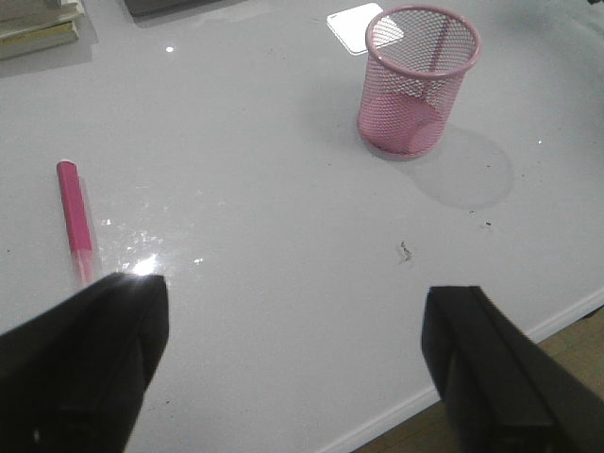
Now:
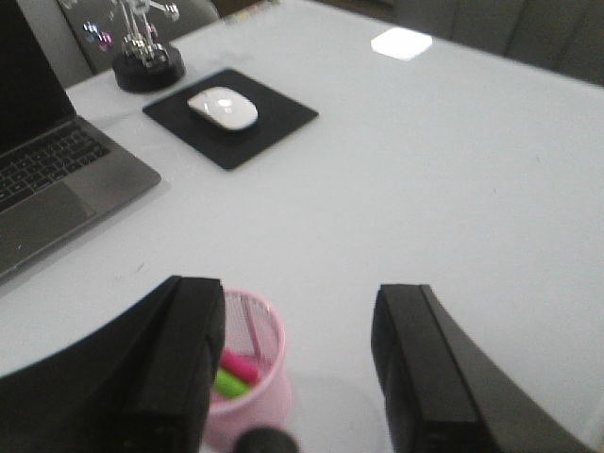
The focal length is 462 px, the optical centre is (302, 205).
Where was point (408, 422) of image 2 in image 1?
on the gripper
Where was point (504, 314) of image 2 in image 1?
out of view
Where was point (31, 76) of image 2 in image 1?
out of view
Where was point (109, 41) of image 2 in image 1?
out of view
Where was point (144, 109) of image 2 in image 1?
out of view
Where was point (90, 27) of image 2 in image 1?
out of view
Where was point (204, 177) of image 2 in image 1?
out of view
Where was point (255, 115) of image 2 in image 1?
out of view
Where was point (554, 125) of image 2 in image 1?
out of view
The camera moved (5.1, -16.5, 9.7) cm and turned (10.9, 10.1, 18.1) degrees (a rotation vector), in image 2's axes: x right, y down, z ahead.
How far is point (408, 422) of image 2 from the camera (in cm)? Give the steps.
Match in image 1: it moves with the camera, so can't triangulate
Depth by eye ~ 8.3 cm
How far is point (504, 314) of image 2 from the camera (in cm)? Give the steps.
Match in image 1: out of view, so can't triangulate
Depth by eye ~ 41.0 cm
